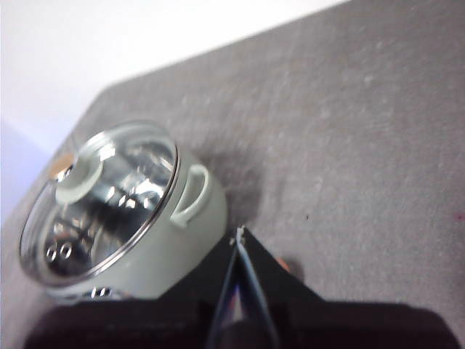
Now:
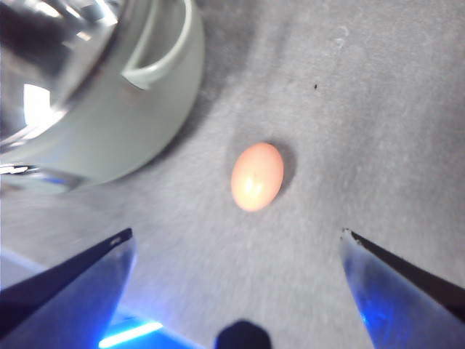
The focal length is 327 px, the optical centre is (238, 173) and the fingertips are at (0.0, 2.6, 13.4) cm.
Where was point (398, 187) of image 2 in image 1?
[385, 276]
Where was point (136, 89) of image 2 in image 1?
[177, 227]
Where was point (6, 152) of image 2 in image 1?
[91, 278]
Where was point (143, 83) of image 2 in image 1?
[181, 222]
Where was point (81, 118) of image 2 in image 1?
[143, 248]
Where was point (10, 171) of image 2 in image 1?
[93, 292]
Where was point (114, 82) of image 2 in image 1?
[164, 224]
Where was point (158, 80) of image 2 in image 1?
[192, 218]
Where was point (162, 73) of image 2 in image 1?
[194, 212]
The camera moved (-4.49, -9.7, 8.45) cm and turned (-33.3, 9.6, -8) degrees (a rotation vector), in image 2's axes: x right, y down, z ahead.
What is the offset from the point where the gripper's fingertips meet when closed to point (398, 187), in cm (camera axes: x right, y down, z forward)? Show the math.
In image 1: (385, 276)
Lens distortion: small
Corrected for the turn = (385, 276) rotated by (33.3, -9.6, 8) degrees = (318, 95)
Disparity in y = 95 - 187 = -92 px
Pixels from centre = 95 - 173 = -78 px
Depth = (focal length × move down - pixels from centre × move ahead) / disparity = (327 × (-9.7) - (-78) × 8.45) / (-92) = (-3171.9 - (-659.1)) / (-92) = -2512.8 / (-92) = 27.3 cm
Right of the camera = (x - centre x) × depth / focal length = (398 - 238) × 27.3 / 327 = 13.4 cm
Down from the camera = (y - centre y) × depth / focal length = (187 - 173) × 27.3 / 327 = 1.2 cm
From the fingertips = (right, down, depth) - fingertips = (13.4, 1.2, 27.3) - (0.0, 2.6, 13.4) = (13.4, -1.4, 13.9) cm
Is that point where the fingertips would close? no
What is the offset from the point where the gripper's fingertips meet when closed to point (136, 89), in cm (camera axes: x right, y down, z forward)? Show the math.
In image 1: (177, 227)
Lens distortion: small
Corrected for the turn = (177, 227) rotated by (33.3, -9.6, 8) degrees = (115, 10)
Disparity in y = 10 - 89 = -79 px
Pixels from centre = 10 - 173 = -163 px
Depth = (focal length × move down - pixels from centre × move ahead) / disparity = (327 × (-9.7) - (-163) × 8.45) / (-79) = (-3171.9 - (-1377.35)) / (-79) = -1794.55 / (-79) = 22.7 cm
Right of the camera = (x - centre x) × depth / focal length = (136 - 238) × 22.7 / 327 = -7.1 cm
Down from the camera = (y - centre y) × depth / focal length = (89 - 173) × 22.7 / 327 = -5.8 cm
From the fingertips = (right, down, depth) - fingertips = (-7.1, -5.8, 22.7) - (0.0, 2.6, 13.4) = (-7.1, -8.4, 9.3) cm
Is that point where the fingertips would close? no
